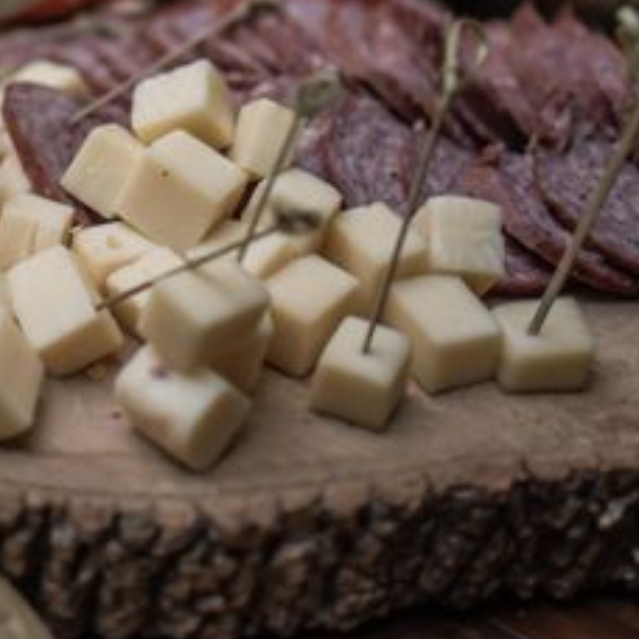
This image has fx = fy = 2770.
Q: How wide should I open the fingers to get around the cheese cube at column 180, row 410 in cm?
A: 1.9 centimeters
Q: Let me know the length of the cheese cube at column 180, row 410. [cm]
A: 2.8 centimeters
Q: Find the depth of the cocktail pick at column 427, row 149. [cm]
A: 58.9 centimeters
